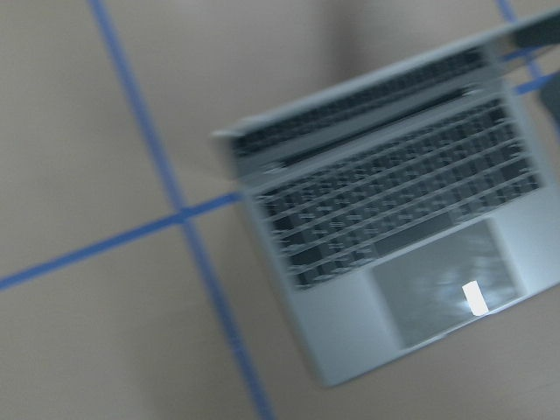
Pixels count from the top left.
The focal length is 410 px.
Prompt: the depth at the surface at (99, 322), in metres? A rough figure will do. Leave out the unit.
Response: 0.38

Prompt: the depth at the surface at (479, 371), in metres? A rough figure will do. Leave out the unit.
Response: 0.41

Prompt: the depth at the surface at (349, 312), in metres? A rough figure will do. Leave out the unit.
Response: 0.40

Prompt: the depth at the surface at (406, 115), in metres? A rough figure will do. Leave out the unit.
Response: 0.41

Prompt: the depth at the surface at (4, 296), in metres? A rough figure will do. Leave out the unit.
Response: 0.38

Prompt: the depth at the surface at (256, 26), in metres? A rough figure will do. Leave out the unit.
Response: 0.41

